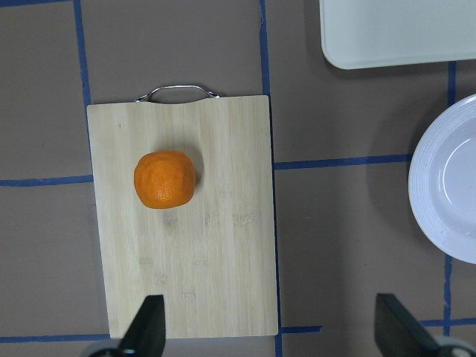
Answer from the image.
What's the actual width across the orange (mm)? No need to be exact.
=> 72
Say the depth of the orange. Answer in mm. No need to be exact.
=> 393
